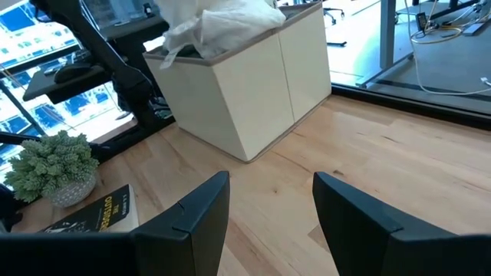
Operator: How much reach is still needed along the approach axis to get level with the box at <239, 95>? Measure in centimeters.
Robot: I'd say 31.6 cm.
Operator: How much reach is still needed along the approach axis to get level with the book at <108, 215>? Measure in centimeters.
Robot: I'd say 26.4 cm.
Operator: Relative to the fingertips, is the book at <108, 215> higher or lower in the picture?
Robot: In the picture, the book at <108, 215> appears lower than the fingertips.
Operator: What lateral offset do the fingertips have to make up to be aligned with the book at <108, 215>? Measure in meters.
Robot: My estimate is 0.263 m to the left.
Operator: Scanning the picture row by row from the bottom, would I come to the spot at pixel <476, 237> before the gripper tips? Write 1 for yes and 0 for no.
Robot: 1.
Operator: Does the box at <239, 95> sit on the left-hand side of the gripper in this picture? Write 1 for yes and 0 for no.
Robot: 1
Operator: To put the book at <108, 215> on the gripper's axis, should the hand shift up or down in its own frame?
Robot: Move the gripper down.
